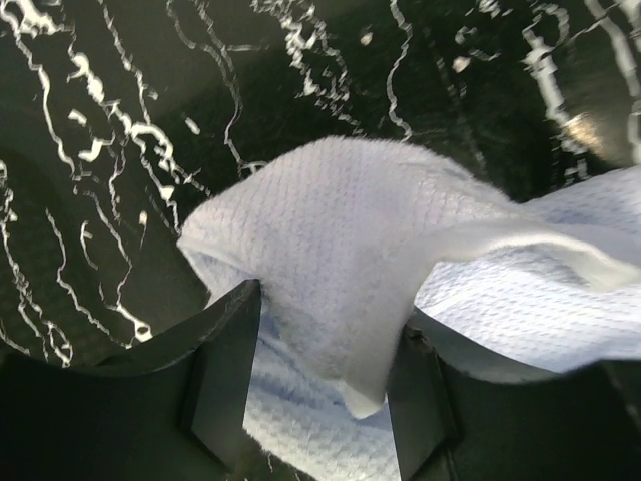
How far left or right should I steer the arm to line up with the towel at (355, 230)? 15 millimeters right
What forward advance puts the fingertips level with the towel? 20 millimeters
